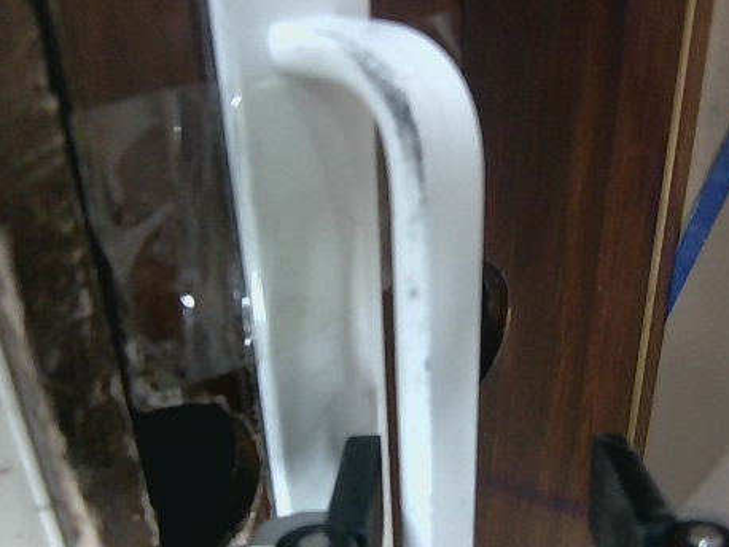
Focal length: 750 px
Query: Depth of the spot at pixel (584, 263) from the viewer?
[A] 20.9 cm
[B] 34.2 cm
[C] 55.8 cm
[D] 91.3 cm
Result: [A] 20.9 cm
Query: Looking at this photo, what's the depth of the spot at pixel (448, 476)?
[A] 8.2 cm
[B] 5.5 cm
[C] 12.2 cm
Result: [C] 12.2 cm
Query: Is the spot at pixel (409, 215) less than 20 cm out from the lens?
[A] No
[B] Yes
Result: [B] Yes
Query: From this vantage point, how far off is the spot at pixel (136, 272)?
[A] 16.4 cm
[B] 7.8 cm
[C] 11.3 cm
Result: [C] 11.3 cm
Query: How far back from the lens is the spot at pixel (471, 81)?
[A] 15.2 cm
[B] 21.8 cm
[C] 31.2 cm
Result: [A] 15.2 cm
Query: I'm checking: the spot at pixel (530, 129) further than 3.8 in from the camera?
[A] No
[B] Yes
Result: [B] Yes
